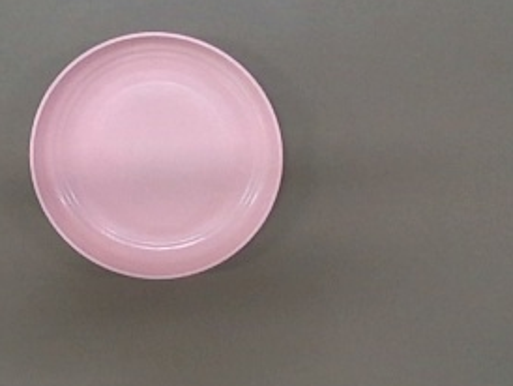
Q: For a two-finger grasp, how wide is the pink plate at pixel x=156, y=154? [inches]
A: 7.8 inches
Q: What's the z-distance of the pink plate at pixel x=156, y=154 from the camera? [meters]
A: 0.593 meters
